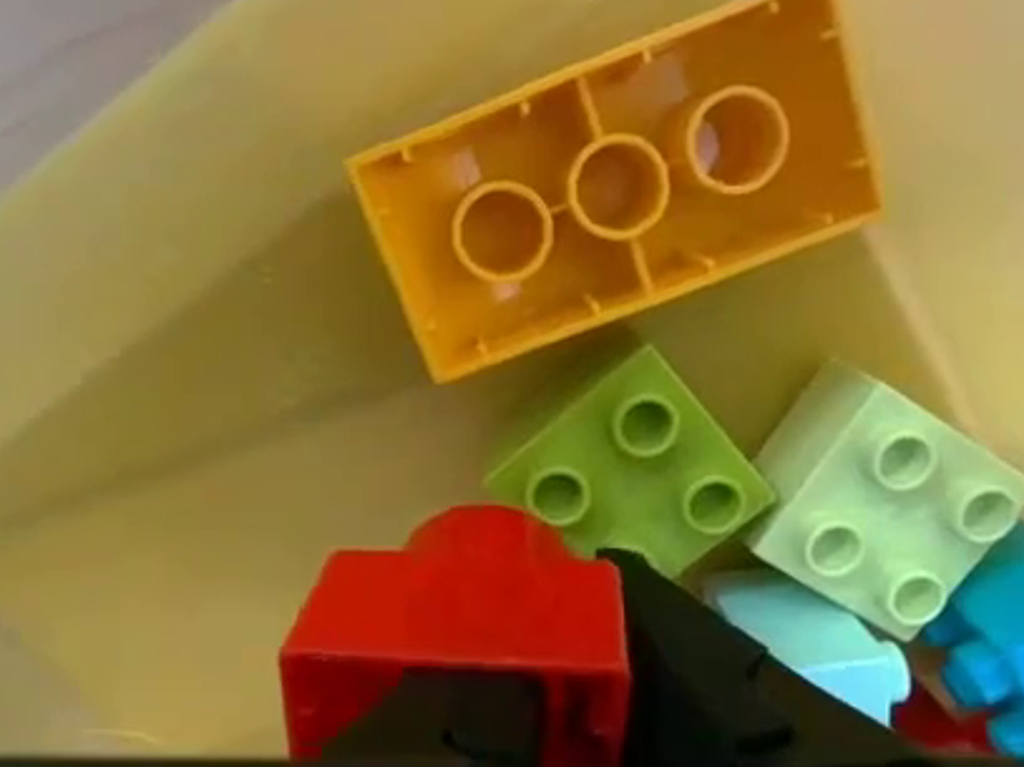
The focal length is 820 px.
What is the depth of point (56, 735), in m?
0.161
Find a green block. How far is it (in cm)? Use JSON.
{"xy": [630, 474], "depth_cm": 12.1}
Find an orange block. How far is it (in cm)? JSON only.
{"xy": [665, 167], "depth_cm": 10.5}
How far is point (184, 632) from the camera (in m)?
0.153
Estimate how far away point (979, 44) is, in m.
0.121
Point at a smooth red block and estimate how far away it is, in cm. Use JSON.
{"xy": [479, 599], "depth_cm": 8.0}
